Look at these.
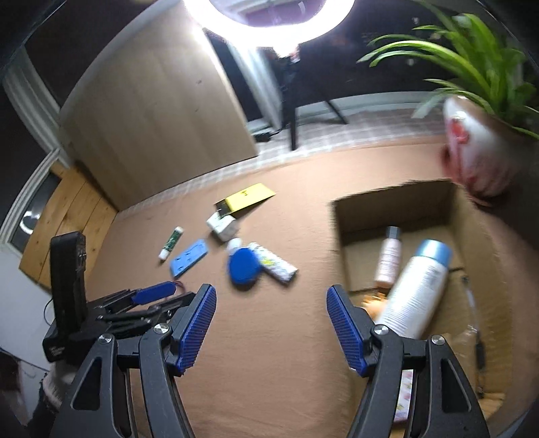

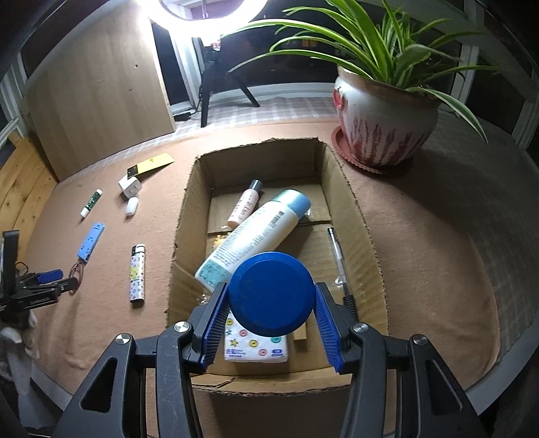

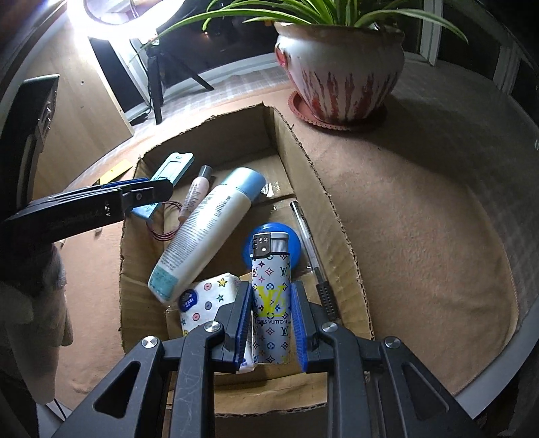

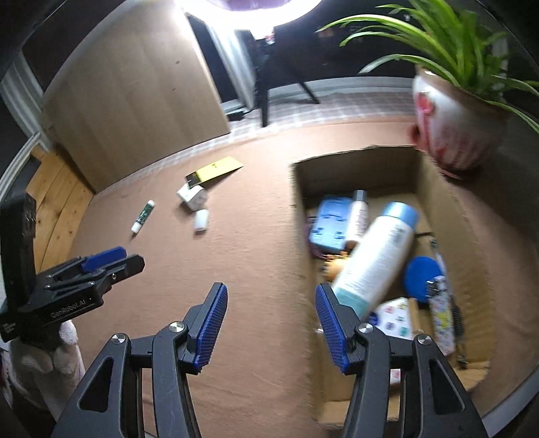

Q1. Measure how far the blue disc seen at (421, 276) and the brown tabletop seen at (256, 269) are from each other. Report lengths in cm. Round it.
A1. 19

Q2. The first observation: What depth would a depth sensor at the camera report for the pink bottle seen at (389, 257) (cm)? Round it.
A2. 20

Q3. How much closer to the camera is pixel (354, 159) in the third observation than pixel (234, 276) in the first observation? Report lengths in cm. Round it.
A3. 5

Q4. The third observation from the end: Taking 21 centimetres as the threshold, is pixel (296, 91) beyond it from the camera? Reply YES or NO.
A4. YES

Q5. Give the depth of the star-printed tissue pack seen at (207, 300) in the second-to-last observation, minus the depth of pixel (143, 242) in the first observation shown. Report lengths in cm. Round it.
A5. -29

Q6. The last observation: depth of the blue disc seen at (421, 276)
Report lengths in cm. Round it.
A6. 17

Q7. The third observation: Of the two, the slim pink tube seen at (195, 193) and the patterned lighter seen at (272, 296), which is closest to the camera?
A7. patterned lighter

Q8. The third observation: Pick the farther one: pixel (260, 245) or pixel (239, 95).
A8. pixel (239, 95)

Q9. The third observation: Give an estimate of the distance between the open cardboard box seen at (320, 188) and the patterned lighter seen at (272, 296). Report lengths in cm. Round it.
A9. 8

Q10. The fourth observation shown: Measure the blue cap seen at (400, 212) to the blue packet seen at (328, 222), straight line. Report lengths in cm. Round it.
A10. 8

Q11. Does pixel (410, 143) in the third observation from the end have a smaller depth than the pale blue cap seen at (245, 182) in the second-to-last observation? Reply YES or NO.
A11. NO

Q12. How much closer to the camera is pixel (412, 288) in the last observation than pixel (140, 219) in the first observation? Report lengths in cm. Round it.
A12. 34

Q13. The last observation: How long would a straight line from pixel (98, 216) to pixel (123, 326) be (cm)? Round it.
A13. 38

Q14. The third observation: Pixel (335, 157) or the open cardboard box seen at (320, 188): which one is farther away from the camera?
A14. pixel (335, 157)

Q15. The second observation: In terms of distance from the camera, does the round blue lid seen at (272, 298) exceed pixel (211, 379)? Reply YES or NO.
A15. NO

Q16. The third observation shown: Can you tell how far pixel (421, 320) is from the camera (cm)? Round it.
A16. 14

